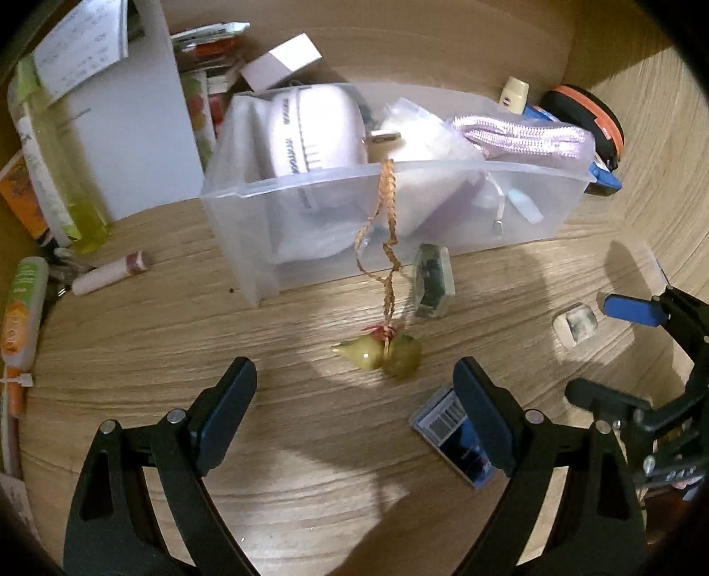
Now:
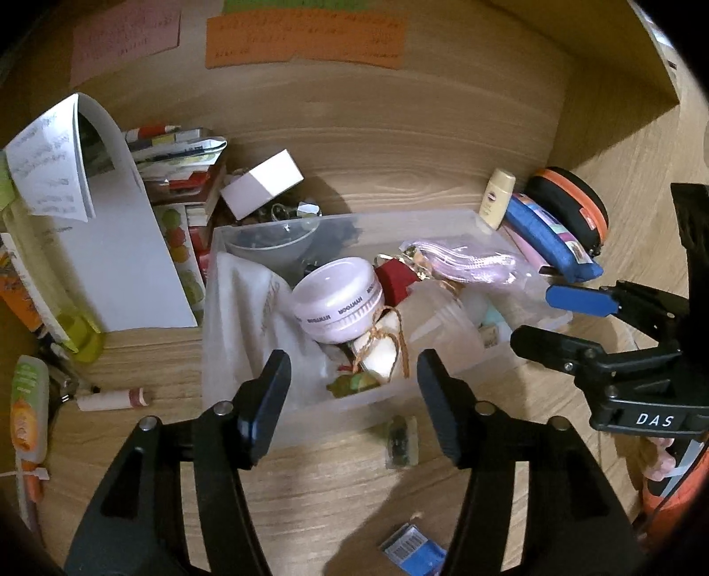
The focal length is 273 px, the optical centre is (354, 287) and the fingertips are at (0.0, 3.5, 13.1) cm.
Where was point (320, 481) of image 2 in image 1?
[336, 328]
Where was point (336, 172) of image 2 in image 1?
[352, 67]
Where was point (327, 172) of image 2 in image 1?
[343, 66]
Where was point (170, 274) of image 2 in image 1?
[187, 140]
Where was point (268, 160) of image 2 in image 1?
[288, 41]
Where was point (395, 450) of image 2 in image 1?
[427, 284]
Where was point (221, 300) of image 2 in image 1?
[236, 134]
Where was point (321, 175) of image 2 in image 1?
[337, 69]
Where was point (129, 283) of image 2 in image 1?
[142, 155]
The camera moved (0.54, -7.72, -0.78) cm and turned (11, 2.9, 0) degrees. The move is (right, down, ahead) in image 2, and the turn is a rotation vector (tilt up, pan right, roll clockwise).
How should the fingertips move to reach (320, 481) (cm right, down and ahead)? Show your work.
In image 1: (336, 328)
Lens distortion: too large to triangulate
Depth by eye ≈ 14.3 cm
Right of the camera ≈ -2.2 cm
Down from the camera ≈ 12.6 cm
Offset = (right, down, depth) − fingertips = (-2.2, 12.6, 14.3) − (0.0, 3.5, 13.1) = (-2.2, 9.1, 1.2) cm
If I closed now, would that point be between the fingertips? no
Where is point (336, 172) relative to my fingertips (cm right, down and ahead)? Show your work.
In image 1: (352, 67)
Lens distortion: too large to triangulate
Depth by eye ≈ 30.5 cm
Right of the camera ≈ -2.2 cm
Down from the camera ≈ -13.7 cm
Offset = (right, down, depth) − fingertips = (-2.2, -13.7, 30.5) − (0.0, 3.5, 13.1) = (-2.2, -17.2, 17.4) cm
If I closed now, would that point be between the fingertips? no
